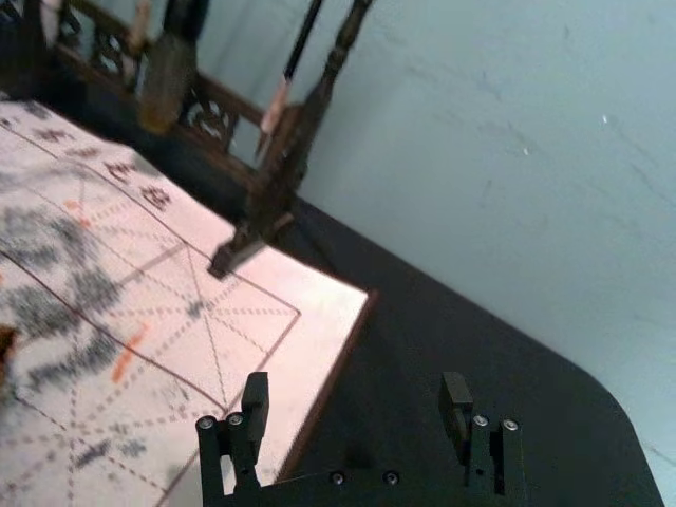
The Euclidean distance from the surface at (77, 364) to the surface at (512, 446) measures 0.201 meters.
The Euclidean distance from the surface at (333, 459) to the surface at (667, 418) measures 0.401 meters.
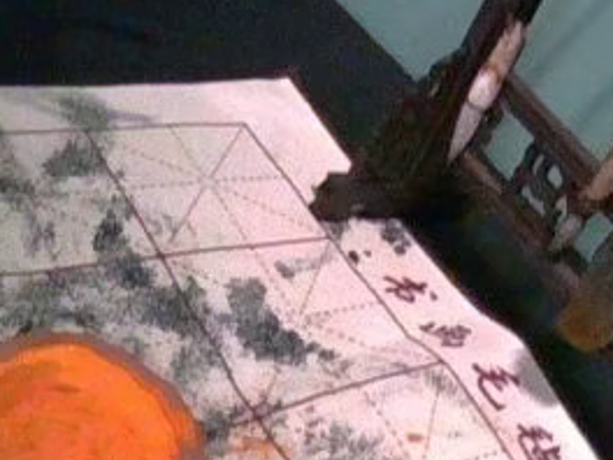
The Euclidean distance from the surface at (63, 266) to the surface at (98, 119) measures 0.120 meters.
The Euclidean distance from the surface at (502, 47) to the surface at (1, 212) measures 0.239 meters.
